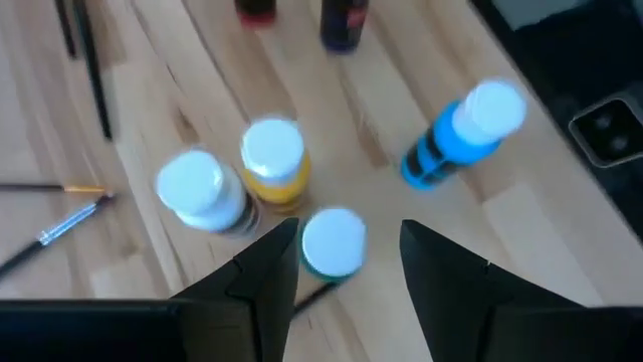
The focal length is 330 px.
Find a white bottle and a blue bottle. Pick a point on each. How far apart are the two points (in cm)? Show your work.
White bottle: pixel (202, 191), depth ~ 13.3 cm
Blue bottle: pixel (478, 120), depth ~ 15.0 cm
Offset across the image ~ 12.6 cm
Depth offset = 15.0 - 13.3 = 1.7 cm
Distance = sqrt(offset across the image**2 + depth offset**2) = sqrt(12.6**2 + 1.7**2) = 12.7 cm
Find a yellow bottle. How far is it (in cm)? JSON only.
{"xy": [275, 156], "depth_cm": 13.9}
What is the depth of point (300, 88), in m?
0.257
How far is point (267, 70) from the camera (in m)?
0.259
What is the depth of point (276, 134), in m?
0.141
